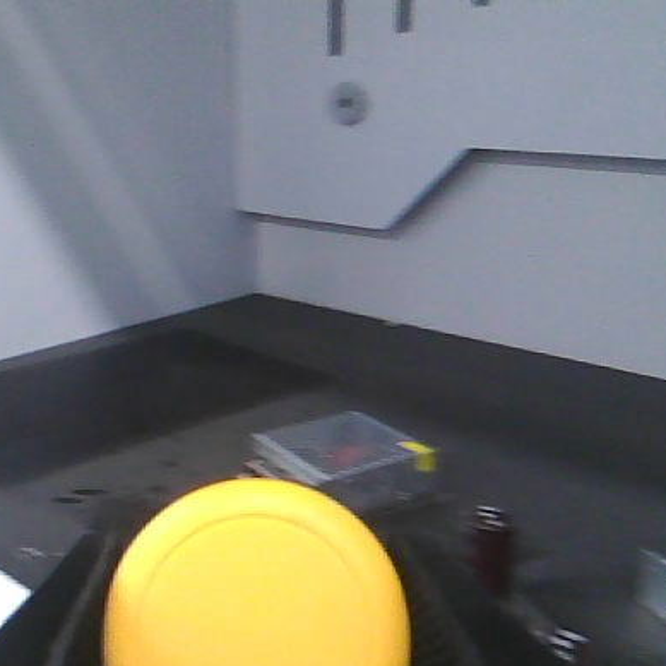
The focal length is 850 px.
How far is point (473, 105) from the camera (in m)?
0.983
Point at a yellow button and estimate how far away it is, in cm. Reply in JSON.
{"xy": [259, 620], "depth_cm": 9.4}
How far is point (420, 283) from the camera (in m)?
1.123
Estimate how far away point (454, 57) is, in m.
0.981
